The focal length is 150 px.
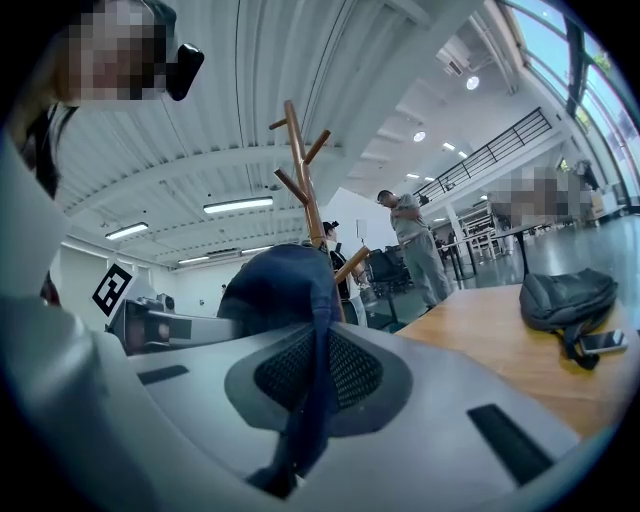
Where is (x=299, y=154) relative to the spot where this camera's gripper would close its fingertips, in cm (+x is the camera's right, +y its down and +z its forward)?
(-4.9, -29.9, 23.1)

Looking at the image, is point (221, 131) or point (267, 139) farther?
point (267, 139)

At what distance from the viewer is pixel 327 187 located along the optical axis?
2905mm

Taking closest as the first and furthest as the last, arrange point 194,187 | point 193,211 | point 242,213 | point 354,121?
1. point 354,121
2. point 194,187
3. point 193,211
4. point 242,213

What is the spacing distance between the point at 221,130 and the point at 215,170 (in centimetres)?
74.5

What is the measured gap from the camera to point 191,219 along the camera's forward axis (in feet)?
9.367

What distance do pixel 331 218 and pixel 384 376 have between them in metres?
3.850

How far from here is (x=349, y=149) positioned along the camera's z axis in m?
1.939

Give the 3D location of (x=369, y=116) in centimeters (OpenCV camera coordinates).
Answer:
(57.2, -163.2, 139.8)

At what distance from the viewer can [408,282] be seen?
11.732 feet

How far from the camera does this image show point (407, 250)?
1674 millimetres

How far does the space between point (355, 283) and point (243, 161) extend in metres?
2.094

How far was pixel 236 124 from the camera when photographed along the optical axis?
4.250 feet

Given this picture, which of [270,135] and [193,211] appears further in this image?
[193,211]

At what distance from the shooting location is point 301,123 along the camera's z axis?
5.032ft

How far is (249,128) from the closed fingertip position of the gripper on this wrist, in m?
2.196

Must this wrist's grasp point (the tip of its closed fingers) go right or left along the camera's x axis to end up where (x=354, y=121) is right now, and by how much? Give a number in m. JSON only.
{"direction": "right", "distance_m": 0.438}

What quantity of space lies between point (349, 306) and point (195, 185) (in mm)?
2940

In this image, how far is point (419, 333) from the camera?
0.649m

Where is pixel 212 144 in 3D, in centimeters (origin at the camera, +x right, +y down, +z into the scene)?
(-138.8, -137.7, 142.3)

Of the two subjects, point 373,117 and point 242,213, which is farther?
point 242,213

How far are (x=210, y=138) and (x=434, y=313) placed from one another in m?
2.786

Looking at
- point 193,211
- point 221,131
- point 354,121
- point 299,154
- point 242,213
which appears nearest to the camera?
point 299,154

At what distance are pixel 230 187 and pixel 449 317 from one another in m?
3.293

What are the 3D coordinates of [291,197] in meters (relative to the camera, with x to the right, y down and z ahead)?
(-0.687, -1.259, 3.294)

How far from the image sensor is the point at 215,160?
155.2cm
